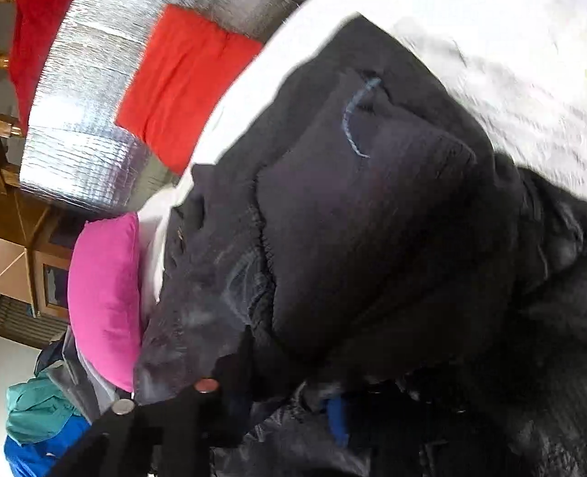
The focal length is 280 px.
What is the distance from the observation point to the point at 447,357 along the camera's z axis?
0.244ft

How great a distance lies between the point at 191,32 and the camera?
21.05 inches

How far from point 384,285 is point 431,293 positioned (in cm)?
1.6

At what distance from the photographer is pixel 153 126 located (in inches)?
25.83

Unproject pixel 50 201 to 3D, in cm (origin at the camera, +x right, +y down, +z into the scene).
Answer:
(-93.7, -16.6, 77.3)

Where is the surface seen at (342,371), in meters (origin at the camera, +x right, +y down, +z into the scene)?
(0.018, 0.047, 0.090)

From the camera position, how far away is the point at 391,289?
0.086m

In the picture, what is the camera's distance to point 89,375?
621mm

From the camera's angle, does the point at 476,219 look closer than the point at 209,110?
Yes

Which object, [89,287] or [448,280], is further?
[89,287]

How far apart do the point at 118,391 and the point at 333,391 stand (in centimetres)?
75.6

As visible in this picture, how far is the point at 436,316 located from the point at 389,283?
0.063 ft

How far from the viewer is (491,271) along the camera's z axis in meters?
0.072

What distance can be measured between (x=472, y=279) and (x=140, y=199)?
3.665ft

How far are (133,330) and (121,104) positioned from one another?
670 millimetres

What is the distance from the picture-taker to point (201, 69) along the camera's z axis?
55.2 cm

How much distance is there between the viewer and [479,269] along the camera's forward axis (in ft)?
0.243

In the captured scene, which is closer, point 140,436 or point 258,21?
point 140,436

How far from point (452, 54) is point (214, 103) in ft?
1.805

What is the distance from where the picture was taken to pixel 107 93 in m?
0.650

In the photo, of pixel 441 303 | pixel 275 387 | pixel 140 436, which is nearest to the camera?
pixel 140 436

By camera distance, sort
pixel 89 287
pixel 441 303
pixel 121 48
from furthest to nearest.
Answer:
pixel 121 48 > pixel 89 287 > pixel 441 303

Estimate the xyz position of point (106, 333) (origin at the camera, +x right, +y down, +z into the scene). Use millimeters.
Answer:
(-375, 185, 446)
